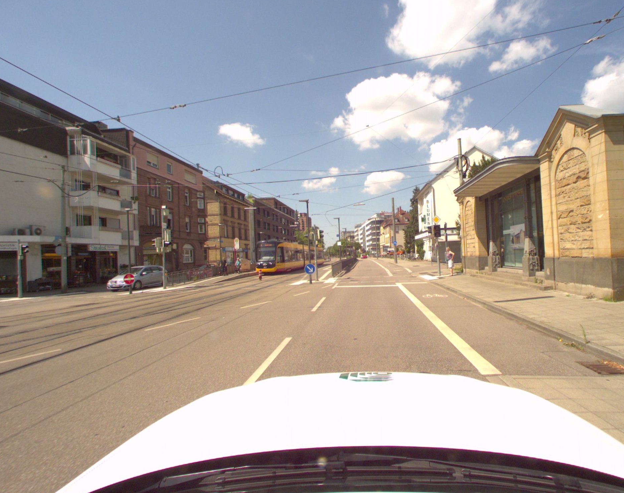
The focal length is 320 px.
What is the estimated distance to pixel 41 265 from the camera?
26288 millimetres

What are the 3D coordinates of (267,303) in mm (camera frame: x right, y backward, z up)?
(-1420, -11564, -1952)

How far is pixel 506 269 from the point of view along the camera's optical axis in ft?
44.3

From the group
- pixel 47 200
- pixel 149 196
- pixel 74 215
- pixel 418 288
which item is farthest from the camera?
pixel 149 196

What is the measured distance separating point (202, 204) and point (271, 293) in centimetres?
3662

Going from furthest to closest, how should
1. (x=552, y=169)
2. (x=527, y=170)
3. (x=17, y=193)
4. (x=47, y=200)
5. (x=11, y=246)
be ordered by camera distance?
(x=47, y=200), (x=17, y=193), (x=11, y=246), (x=527, y=170), (x=552, y=169)

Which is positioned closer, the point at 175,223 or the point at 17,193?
the point at 17,193

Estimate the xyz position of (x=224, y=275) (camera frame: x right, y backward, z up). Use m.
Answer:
(-7.24, -29.65, -2.50)

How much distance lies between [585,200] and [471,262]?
31.8 ft

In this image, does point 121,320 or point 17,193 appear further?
point 17,193

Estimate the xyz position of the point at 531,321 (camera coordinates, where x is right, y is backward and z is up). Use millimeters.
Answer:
(4596, -6102, -1561)

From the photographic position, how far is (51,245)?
27.0 meters

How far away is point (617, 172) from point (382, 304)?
6.99 meters

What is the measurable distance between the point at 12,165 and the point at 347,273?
2383 cm

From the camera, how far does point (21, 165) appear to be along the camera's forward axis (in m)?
25.4

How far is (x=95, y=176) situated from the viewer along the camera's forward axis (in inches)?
1140

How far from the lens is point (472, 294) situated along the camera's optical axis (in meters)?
10.3

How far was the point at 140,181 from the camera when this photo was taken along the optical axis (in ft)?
121

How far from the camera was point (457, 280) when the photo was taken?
14.7 meters

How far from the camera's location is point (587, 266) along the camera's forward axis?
7.67 metres

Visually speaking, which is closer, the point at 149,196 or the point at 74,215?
the point at 74,215

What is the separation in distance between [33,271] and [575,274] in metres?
31.8

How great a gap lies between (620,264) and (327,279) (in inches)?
615
